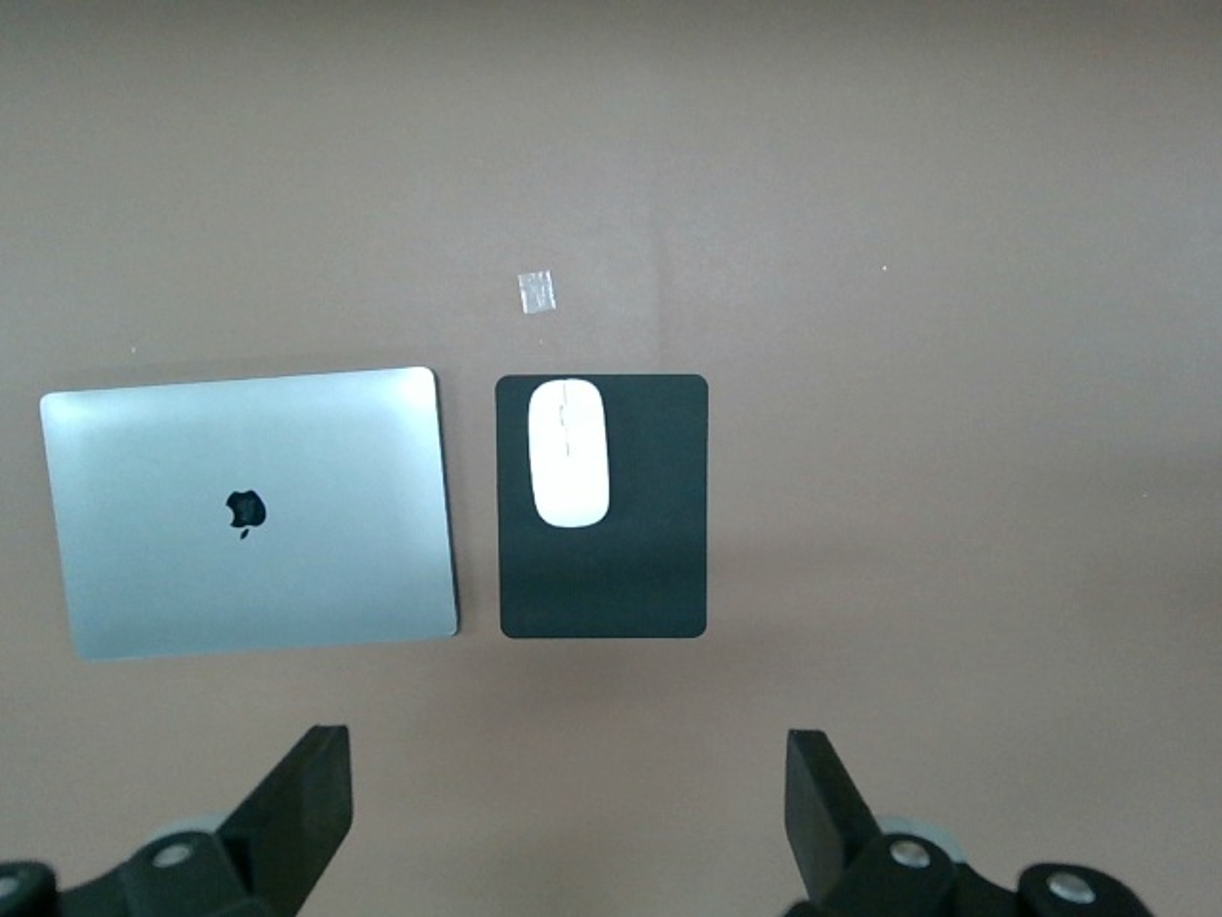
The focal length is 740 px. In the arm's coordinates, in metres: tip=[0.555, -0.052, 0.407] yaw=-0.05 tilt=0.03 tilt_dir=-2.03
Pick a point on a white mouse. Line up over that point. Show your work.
White mouse: pixel (566, 421)
Spot straight below the gripper: (611, 484)
Gap right in the picture ≈ -0.033 m
Gap up in the picture ≈ 0.050 m
Picture right, in the arm's axes = (cos(yaw), sin(yaw)) = (cos(-0.05), sin(-0.05)) = (0.999, -0.050)
Picture up, in the arm's axes = (-sin(yaw), cos(yaw)) = (0.050, 0.999)
Move = gap right · picture right + gap up · picture up = -0.033 · (0.999, -0.050) + 0.050 · (0.050, 0.999) = (-0.030, 0.052) m
Goal = tip + move = (0.555, -0.052) + (-0.030, 0.052) = (0.525, 0.000) m
Length of the move = √((-0.030)² + 0.052²) = 0.060 m
Lined up before moving (within 0.02 m)? 0.060 ≥ 0.02, so no
